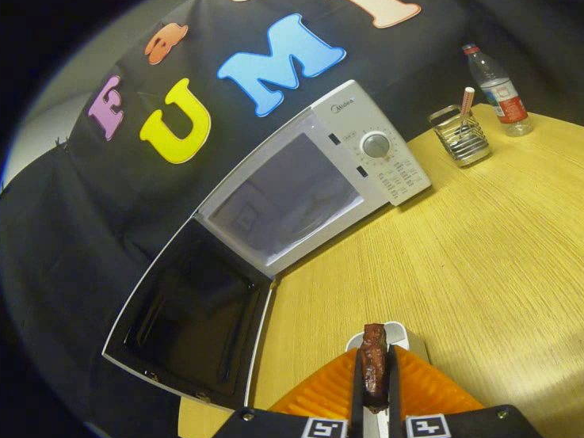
nearer item, point 180,146 vs the bench at 535,269 - The bench at 535,269
est. distance point 303,168 to the bench at 535,269 - 0.361 m
farther from camera (the microwave at 304,189 vs point 410,172) - The microwave at 304,189
